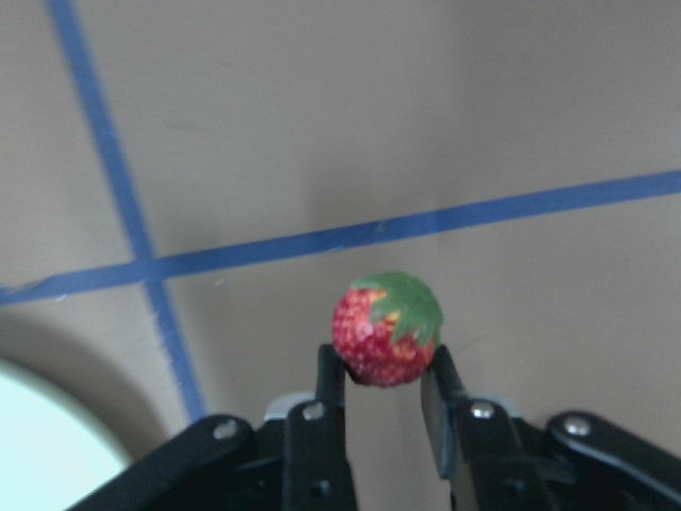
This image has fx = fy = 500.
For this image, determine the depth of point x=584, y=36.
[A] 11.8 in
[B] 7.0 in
[B] 7.0 in
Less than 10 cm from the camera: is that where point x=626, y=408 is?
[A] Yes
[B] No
[B] No
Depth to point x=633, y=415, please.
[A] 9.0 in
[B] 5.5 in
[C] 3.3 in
[A] 9.0 in
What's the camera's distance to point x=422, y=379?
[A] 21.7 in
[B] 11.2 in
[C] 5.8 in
[C] 5.8 in
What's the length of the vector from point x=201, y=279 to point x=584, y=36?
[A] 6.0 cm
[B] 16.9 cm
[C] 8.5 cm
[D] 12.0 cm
[B] 16.9 cm
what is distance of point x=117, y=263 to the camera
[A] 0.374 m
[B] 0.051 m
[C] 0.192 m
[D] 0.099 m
[C] 0.192 m
